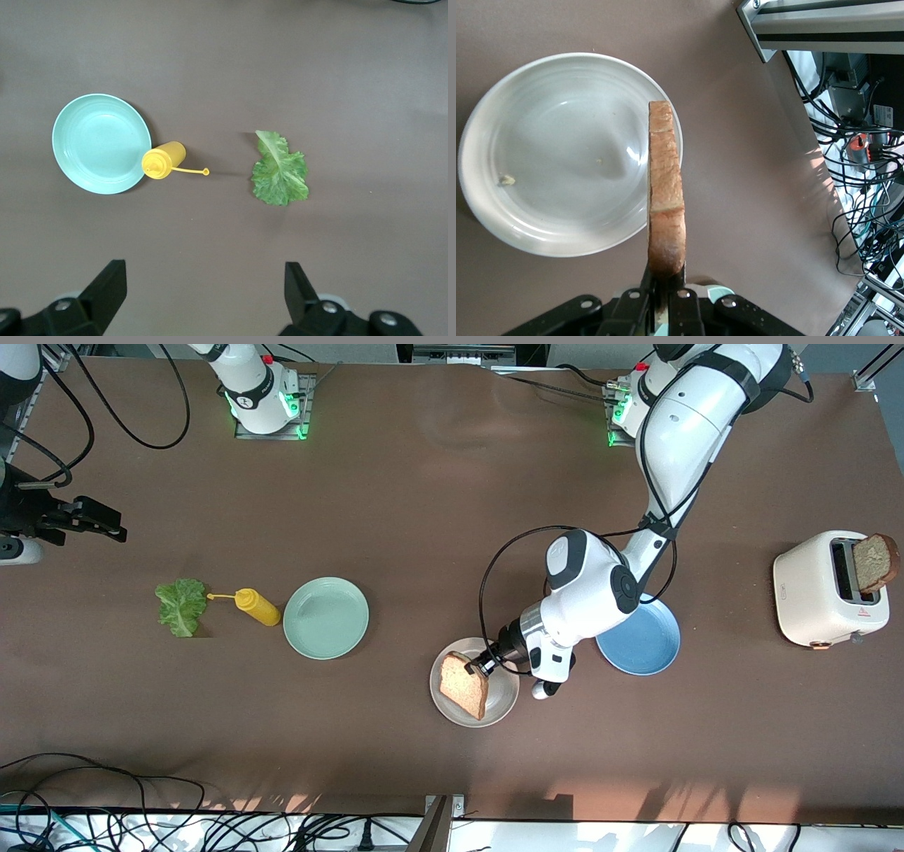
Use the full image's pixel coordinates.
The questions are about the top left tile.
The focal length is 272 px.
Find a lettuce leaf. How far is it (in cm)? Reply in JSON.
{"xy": [280, 172], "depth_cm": 53.6}
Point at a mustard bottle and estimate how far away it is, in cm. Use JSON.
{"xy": [163, 161], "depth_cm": 41.0}
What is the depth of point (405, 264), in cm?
59.0
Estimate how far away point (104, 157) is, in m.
0.553
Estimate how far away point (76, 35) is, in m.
0.514
